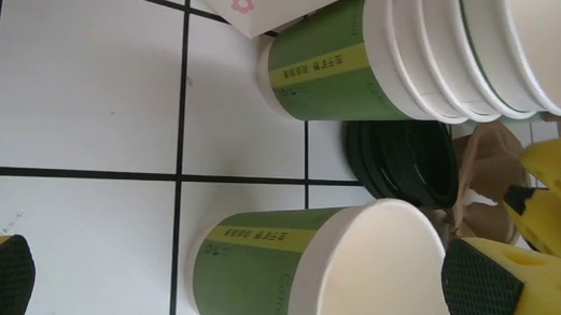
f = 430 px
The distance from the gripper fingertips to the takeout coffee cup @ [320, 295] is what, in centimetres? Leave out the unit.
6.0

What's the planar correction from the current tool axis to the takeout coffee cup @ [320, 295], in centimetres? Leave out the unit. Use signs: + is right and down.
(2.7, 4.6)

